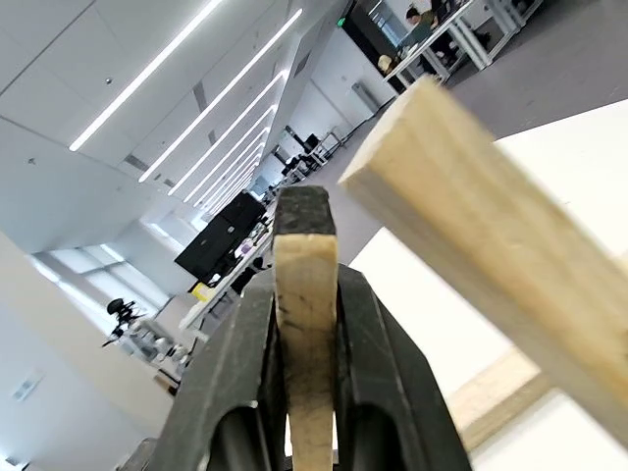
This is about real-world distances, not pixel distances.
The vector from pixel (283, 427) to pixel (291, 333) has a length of 0.021 m.
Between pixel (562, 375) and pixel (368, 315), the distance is 0.061 m.
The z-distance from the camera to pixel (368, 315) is 0.068 m.
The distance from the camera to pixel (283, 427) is 0.068 m.
